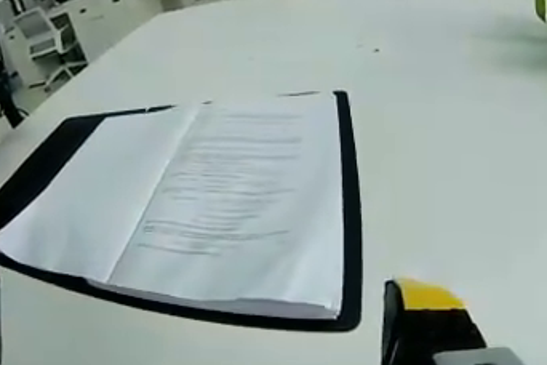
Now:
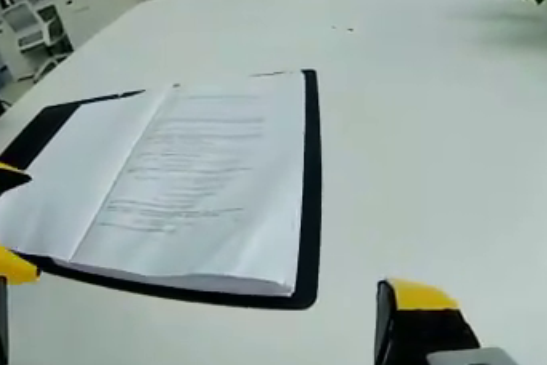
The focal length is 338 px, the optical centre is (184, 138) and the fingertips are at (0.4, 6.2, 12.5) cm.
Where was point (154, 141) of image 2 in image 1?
[190, 161]
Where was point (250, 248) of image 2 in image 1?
[299, 272]
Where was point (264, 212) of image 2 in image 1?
[309, 235]
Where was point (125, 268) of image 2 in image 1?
[167, 291]
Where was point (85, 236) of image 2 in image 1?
[121, 256]
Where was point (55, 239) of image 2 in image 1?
[88, 259]
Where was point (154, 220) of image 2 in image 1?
[195, 242]
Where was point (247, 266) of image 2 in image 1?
[297, 291]
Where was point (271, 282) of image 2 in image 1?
[320, 306]
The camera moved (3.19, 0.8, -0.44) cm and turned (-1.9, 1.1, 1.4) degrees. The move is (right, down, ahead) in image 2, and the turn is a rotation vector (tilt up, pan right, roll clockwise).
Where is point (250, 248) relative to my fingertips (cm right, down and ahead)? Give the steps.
Same point in image 1: (299, 272)
Lens distortion: too large to triangulate
Depth ~ 22.5 cm
Right of the camera ~ 4.7 cm
Down from the camera ~ 7.7 cm
Offset = (right, down, depth) - fingertips = (4.7, 7.7, 22.5) - (0.4, 6.2, 12.5) = (4.3, 1.5, 10.0) cm
Is that point where the fingertips would close? no
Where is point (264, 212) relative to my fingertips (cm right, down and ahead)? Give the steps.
Same point in image 1: (309, 235)
Lens distortion: too large to triangulate
Depth ~ 25.0 cm
Right of the camera ~ 6.2 cm
Down from the camera ~ 5.7 cm
Offset = (right, down, depth) - fingertips = (6.2, 5.7, 25.0) - (0.4, 6.2, 12.5) = (5.8, -0.5, 12.5) cm
Is that point where the fingertips would close? no
